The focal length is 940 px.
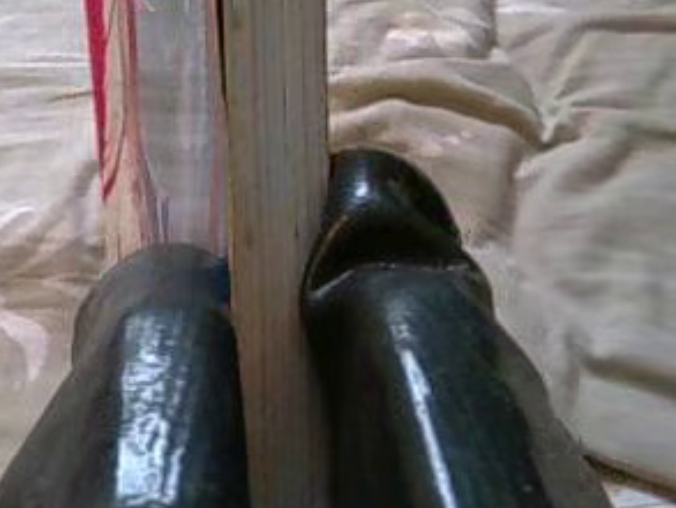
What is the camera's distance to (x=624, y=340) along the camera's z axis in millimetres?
356

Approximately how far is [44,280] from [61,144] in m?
0.080

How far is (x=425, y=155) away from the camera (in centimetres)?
41.9

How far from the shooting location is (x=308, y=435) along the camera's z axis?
0.080m

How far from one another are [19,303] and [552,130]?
248 mm

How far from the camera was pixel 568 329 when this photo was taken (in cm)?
35.9

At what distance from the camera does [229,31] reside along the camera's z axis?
7.7 centimetres

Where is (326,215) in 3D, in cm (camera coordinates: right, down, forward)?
(-0.1, -0.3, 8.1)

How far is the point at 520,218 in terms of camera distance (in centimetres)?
40.0

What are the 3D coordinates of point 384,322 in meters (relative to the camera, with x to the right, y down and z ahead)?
(0.003, 0.005, 0.071)

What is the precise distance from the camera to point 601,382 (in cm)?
34.4

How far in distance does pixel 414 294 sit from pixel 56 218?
13.47 inches

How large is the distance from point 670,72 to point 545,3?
0.074 metres

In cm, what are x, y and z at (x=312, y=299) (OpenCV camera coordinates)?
(-0.2, 0.4, 7.8)

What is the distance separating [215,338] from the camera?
0.235 ft

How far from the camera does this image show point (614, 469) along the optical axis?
12.75 inches

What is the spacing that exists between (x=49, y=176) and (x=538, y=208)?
21.3 centimetres

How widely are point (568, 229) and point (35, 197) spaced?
0.228 metres
